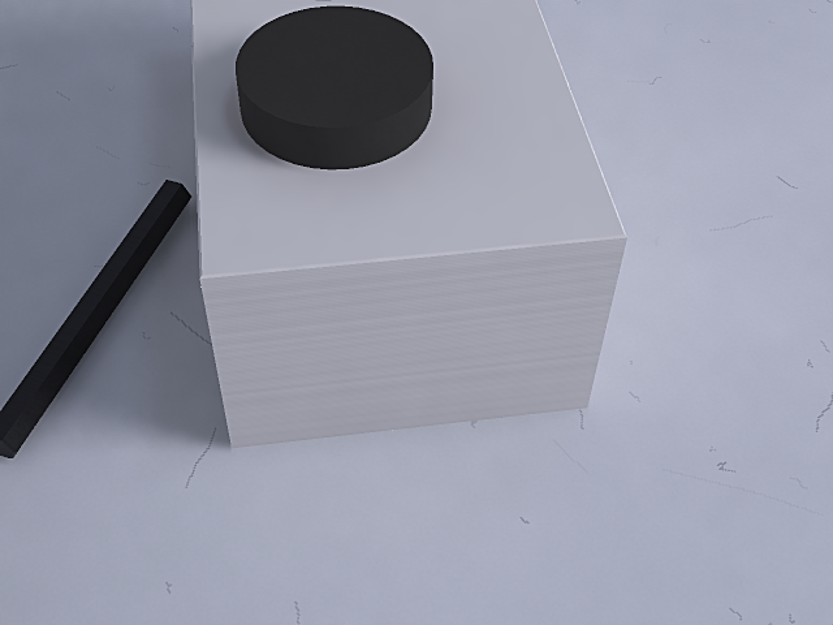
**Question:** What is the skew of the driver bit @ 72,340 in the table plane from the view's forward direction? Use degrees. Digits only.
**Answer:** 17

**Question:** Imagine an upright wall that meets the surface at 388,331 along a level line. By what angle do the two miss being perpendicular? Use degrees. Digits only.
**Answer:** 90

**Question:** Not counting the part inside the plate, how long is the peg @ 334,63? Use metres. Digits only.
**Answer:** 0.011

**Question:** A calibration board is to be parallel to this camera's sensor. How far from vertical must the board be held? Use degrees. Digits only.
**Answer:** 49

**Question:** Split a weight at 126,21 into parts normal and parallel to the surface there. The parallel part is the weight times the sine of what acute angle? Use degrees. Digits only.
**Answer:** 0

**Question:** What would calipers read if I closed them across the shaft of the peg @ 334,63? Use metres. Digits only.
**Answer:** 0.040

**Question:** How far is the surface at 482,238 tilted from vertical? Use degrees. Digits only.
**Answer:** 90

